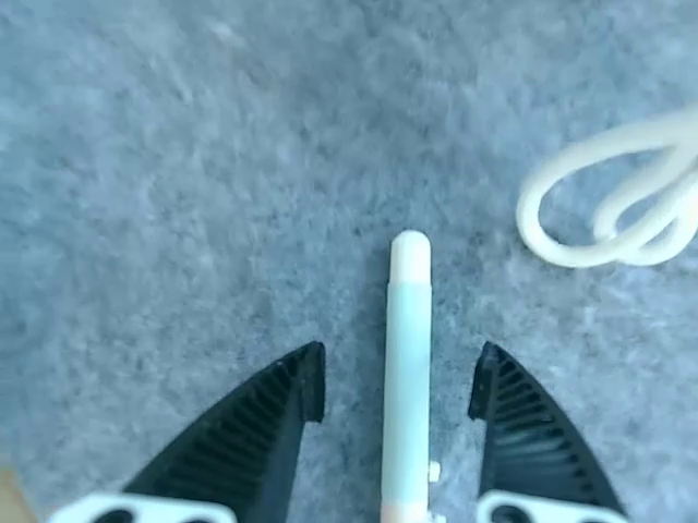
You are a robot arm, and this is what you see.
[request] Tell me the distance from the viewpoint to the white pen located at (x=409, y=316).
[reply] Estimated at 130 millimetres.
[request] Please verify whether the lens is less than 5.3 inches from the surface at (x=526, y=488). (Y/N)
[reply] Y
